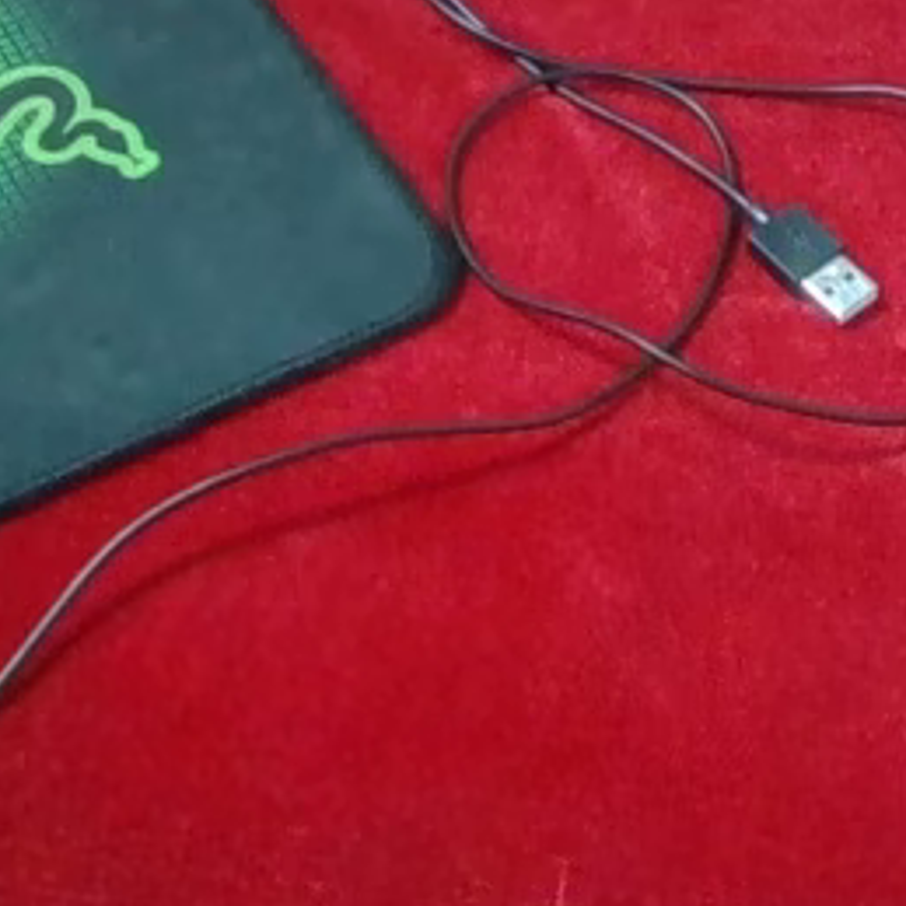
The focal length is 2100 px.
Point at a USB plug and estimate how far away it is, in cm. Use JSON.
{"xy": [802, 253], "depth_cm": 46.1}
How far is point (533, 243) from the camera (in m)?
0.475
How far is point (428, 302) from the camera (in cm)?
46.2
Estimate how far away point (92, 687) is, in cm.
40.8
